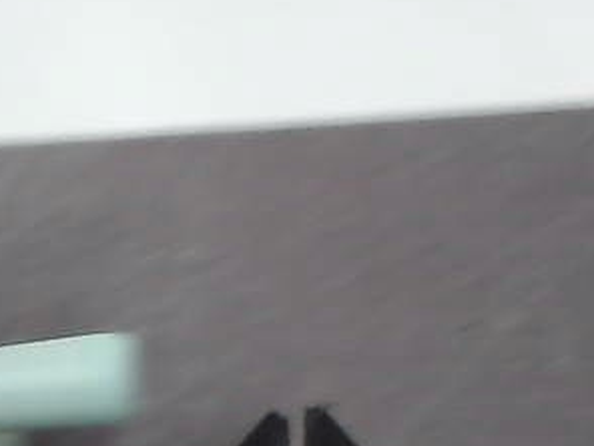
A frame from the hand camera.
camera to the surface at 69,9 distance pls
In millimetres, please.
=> The camera is 722 mm from the surface at 69,9.
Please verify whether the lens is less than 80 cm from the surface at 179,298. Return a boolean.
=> true
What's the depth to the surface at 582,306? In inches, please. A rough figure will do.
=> The camera is 20 in from the surface at 582,306.
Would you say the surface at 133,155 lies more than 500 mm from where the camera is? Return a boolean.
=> true
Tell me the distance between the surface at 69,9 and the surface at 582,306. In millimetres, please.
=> Straight line: 458 mm.
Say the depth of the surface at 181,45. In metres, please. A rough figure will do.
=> 0.73 m from the camera.
